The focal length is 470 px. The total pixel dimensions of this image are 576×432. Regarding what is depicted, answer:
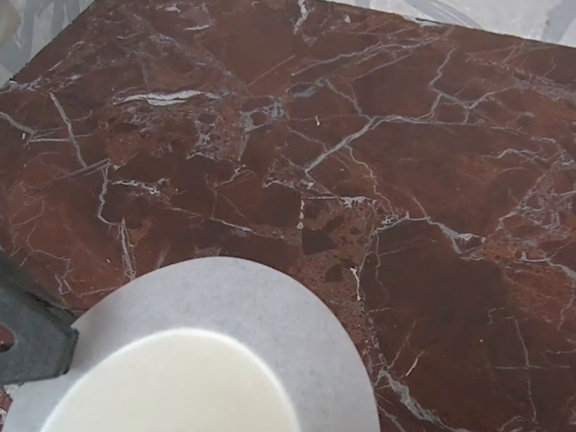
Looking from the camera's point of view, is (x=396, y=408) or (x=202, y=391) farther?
(x=396, y=408)

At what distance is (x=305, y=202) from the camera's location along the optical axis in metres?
0.403

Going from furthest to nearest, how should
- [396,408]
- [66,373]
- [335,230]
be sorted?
1. [335,230]
2. [396,408]
3. [66,373]

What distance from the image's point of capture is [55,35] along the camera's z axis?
71.9 cm

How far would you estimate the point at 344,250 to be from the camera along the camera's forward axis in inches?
14.41

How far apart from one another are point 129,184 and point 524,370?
369mm

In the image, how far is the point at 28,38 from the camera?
27.09 inches

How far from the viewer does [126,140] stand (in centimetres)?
50.2

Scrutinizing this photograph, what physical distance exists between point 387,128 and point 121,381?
0.337m

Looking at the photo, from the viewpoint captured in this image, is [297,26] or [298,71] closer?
[298,71]

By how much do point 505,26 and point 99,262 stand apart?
442 mm

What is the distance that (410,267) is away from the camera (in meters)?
0.343

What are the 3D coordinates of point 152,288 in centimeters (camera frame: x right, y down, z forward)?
(-4.8, 2.5, 16.9)

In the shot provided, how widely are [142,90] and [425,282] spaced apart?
1.221 feet

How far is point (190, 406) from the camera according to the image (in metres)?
0.139

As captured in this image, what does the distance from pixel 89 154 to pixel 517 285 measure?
0.416 metres

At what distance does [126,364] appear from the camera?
6.02 inches

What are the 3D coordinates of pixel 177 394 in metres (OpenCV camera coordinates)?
(-0.034, 0.052, 0.142)

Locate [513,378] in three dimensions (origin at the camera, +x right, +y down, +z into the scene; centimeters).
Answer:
(14.3, 9.7, 28.1)

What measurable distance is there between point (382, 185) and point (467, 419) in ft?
0.618

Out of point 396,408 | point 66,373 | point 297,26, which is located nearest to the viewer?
point 66,373

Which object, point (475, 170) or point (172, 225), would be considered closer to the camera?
point (475, 170)

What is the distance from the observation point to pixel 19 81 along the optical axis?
0.609m
